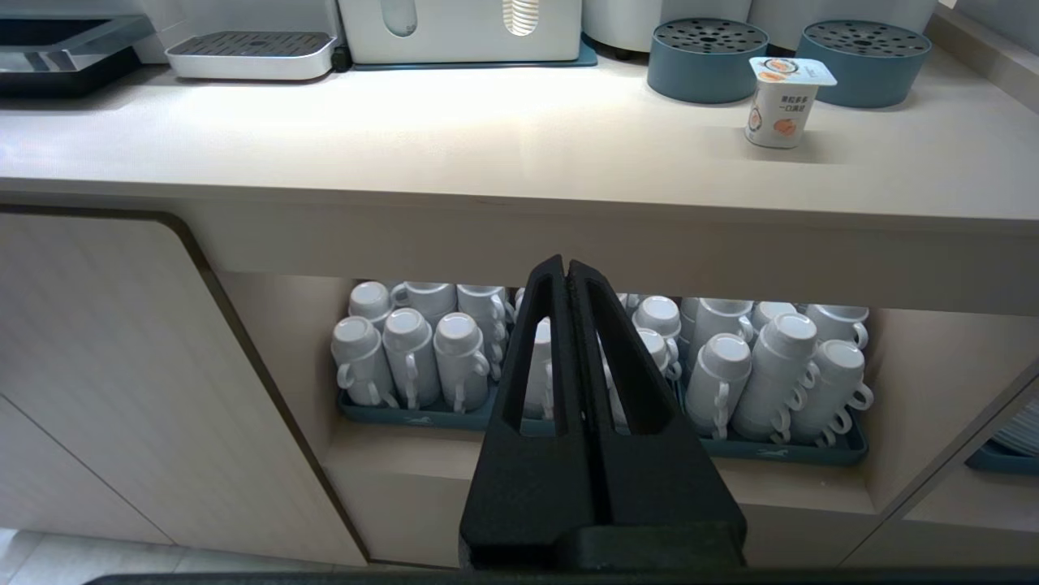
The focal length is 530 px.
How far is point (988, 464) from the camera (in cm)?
76.4
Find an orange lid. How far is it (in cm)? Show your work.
Pixel: (795, 71)
Endpoints: (753, 68), (830, 73)
Size in the image = √((830 − 753)² + (73 − 68)²) = 77 px
Actual size ≈ 6.2 cm
Depth = focal length × actual size / size in the image = 530 × 6.2 / 77 = 42.7 cm
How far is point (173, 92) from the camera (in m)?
0.60
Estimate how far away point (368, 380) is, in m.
0.77
